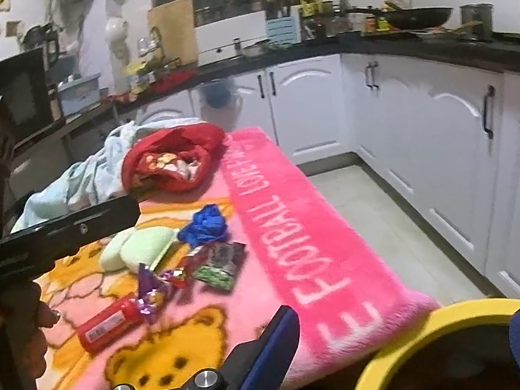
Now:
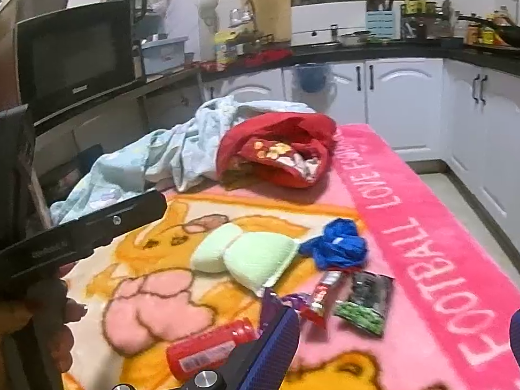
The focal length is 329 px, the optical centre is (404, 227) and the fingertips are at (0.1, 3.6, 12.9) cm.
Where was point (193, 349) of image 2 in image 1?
[94, 323]
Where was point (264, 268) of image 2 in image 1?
[148, 255]
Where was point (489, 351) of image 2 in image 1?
[320, 291]
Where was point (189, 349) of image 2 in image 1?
[92, 324]
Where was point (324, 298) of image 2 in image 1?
[186, 267]
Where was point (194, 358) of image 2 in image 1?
[95, 330]
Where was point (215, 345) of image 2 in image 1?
[108, 316]
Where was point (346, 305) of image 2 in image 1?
[202, 269]
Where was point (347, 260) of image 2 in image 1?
[210, 236]
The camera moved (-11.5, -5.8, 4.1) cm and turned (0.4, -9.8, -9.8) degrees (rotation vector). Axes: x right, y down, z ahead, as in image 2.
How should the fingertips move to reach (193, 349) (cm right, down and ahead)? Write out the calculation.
In image 1: (94, 323)
Lens distortion: too large to triangulate
Depth by eye ≈ 22.9 cm
Right of the camera ≈ -18.5 cm
Down from the camera ≈ 10.6 cm
Offset = (right, down, depth) - fingertips = (-18.5, 10.6, 22.9) - (0.1, 3.6, 12.9) = (-18.6, 7.0, 10.0) cm
Would closing now pinch that exact spot? no
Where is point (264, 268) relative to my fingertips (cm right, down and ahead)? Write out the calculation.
In image 1: (148, 255)
Lens distortion: too large to triangulate
Depth by eye ≈ 33.1 cm
Right of the camera ≈ -15.1 cm
Down from the camera ≈ 4.4 cm
Offset = (right, down, depth) - fingertips = (-15.1, 4.4, 33.1) - (0.1, 3.6, 12.9) = (-15.2, 0.8, 20.2) cm
Would closing now pinch that exact spot? no
